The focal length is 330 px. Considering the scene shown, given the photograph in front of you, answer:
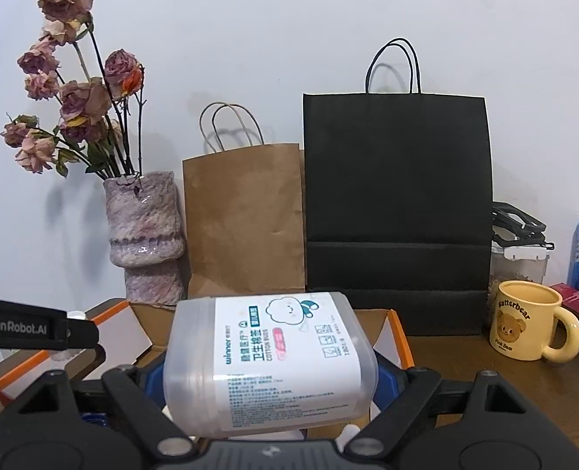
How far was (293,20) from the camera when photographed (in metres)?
0.49

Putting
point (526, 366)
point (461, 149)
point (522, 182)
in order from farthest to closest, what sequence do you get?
point (522, 182) > point (461, 149) > point (526, 366)

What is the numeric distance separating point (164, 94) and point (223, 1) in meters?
0.22

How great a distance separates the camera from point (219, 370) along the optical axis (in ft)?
0.33

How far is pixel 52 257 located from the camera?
2.238 feet

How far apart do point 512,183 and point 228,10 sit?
589 millimetres

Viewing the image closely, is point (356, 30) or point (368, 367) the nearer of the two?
point (368, 367)

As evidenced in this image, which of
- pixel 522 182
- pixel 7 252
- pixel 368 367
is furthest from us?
pixel 7 252

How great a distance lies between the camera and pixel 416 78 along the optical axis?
1.532 feet

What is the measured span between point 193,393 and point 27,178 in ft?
2.99

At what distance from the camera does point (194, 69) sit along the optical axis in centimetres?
53.5

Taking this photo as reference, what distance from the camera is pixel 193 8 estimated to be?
1.680 feet

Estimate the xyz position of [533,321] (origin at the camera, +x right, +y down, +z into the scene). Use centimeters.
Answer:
(29.2, 9.1, 29.7)

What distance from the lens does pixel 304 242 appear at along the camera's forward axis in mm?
477

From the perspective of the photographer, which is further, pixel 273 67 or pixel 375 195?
pixel 273 67

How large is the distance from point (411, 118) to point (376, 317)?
254 millimetres

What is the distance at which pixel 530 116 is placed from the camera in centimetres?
43.1

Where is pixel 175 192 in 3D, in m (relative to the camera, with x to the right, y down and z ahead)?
(-0.192, -0.075, 0.530)

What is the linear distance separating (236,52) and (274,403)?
0.58m

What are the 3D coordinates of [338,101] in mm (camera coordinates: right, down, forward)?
(65, -178, 404)

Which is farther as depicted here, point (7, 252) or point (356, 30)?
point (7, 252)

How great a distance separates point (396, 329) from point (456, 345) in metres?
0.16

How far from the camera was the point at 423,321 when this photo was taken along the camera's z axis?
40.5cm
